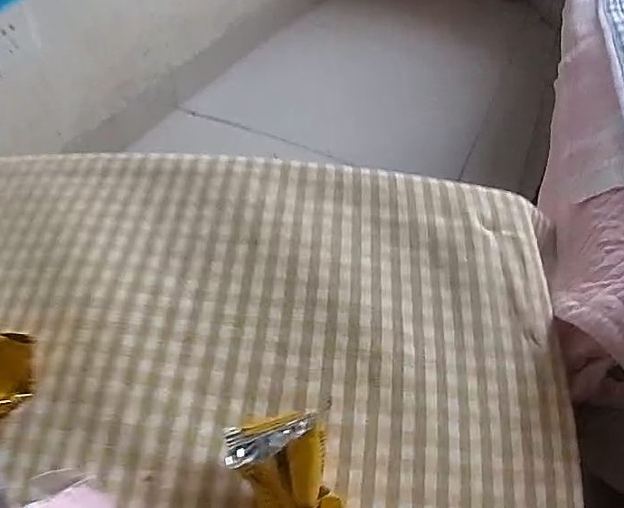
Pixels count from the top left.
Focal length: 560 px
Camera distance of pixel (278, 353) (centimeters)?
23.5cm, roughly.

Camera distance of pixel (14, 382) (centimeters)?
19.1cm, roughly.

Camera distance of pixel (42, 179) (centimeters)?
30.1cm, roughly.

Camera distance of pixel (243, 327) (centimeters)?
24.3cm, roughly.

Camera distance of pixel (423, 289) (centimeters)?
27.0cm, roughly.

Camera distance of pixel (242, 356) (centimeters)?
23.2cm, roughly.

